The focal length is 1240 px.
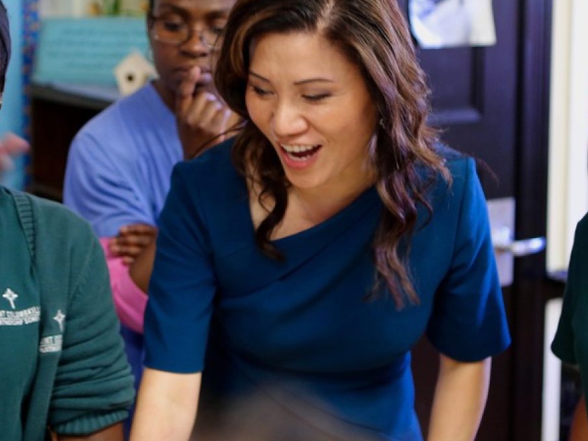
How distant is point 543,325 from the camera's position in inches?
140

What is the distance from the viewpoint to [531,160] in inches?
135

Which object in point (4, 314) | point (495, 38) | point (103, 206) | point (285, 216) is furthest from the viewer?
point (495, 38)

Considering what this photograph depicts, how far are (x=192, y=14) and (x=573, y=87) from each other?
1491mm

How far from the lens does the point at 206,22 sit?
233 centimetres

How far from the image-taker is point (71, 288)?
5.37ft

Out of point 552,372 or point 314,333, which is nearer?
point 314,333

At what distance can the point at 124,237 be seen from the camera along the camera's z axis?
2.21 metres

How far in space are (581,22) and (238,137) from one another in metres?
1.87

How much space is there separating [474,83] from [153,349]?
1.75 meters

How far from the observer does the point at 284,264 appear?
1841 mm

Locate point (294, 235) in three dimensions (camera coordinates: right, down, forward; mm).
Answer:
(0, 22, 1845)

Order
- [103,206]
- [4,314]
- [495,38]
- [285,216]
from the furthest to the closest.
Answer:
1. [495,38]
2. [103,206]
3. [285,216]
4. [4,314]

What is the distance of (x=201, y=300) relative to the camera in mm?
1826

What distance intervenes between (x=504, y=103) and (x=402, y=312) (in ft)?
5.42

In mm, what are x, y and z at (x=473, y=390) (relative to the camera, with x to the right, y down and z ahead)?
(275, 260, 1908)

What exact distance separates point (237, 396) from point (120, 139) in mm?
660

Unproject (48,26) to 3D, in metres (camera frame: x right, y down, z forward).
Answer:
(-0.76, -0.59, 3.77)

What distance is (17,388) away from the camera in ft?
5.19

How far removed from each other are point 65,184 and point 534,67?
154 cm

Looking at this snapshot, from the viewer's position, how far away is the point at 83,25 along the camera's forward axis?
3.66m

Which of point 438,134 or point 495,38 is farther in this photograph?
point 495,38
